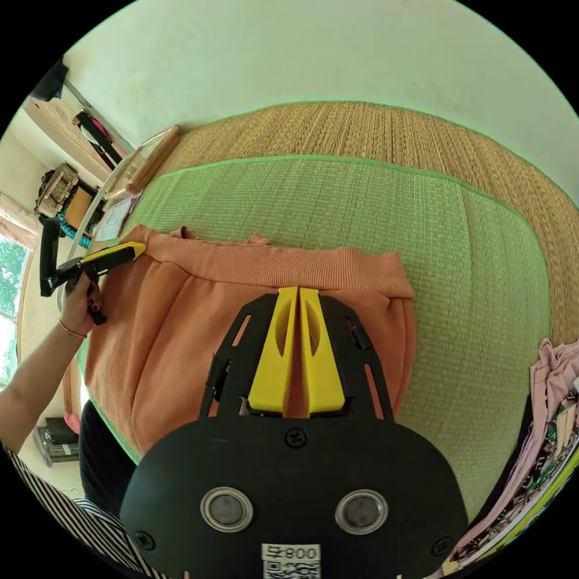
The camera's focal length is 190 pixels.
How much distance separates the camera from point column 374, row 155? (in cm) A rough figure will do. Format: JSON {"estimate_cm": 26}
how far away is point column 319, row 230 from the camera in this shot
(in cm) A rough figure will do. Format: JSON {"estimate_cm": 25}
So how far away from us is point column 217, row 134 in this picture? (in cm) A rough figure will do. Format: JSON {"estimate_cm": 44}
